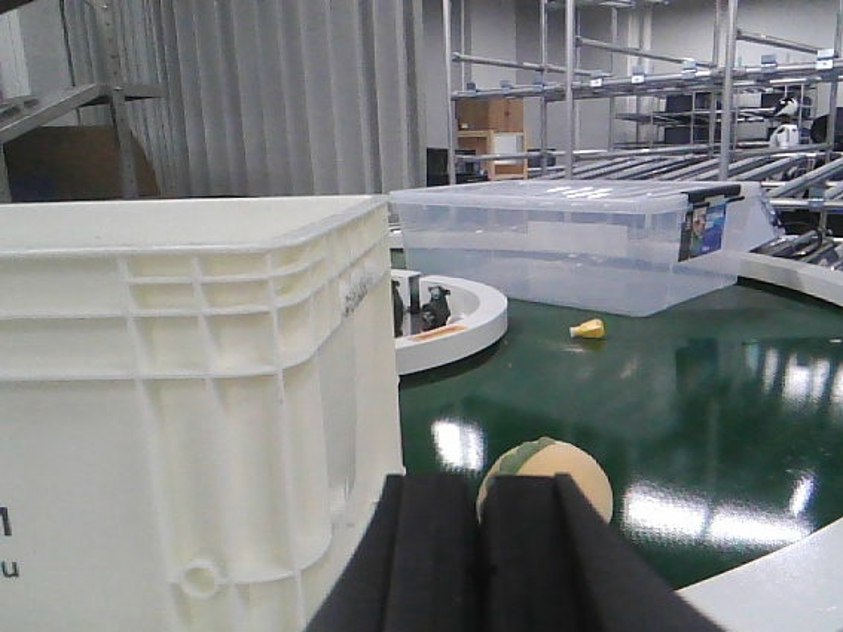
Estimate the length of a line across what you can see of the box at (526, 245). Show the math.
Real size ≈ 63.1 cm
Opposite edges: (405, 244), (747, 249)
Size in the image = √((747 - 405)² + (249 - 244)²) = 342 px
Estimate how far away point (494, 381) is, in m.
0.826
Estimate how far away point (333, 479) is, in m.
0.401
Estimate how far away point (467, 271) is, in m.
1.355
